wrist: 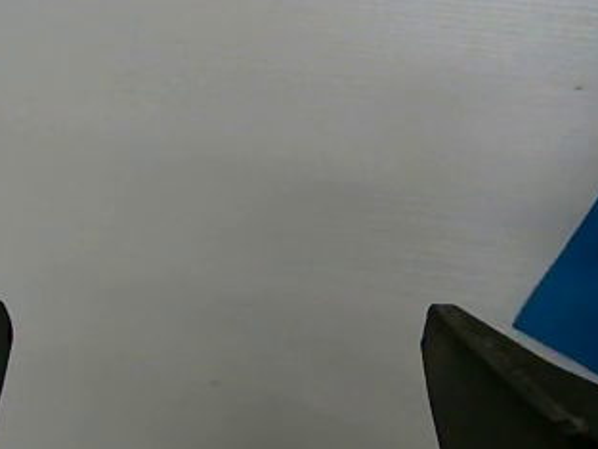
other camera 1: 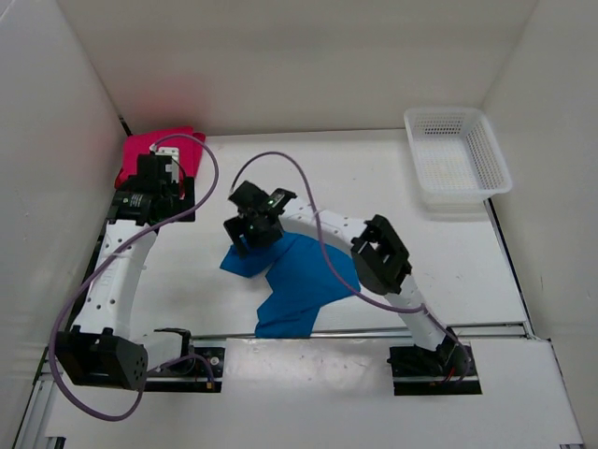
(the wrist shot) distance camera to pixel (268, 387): 38 cm.
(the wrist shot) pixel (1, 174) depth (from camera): 38 cm.
